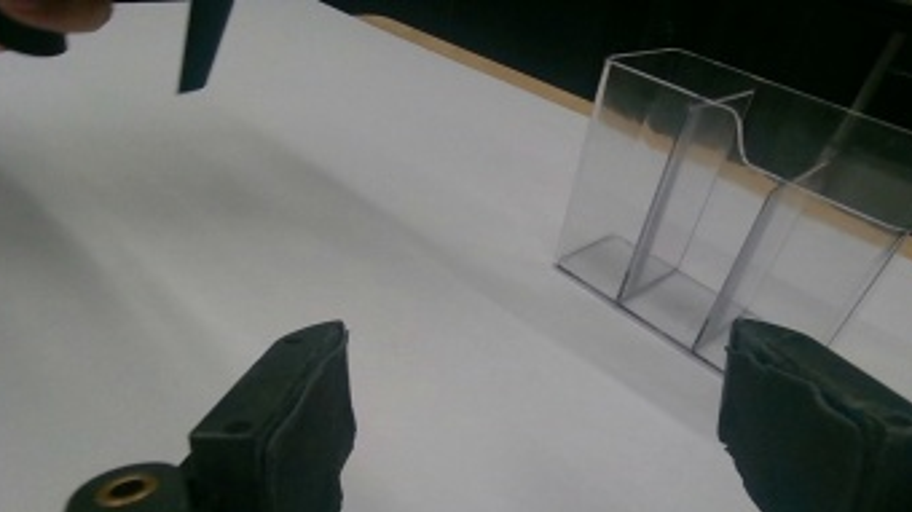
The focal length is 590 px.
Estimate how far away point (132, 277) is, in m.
0.239
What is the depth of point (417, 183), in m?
0.343
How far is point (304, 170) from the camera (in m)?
0.334
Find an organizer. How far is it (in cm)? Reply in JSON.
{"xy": [755, 194], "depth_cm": 21.1}
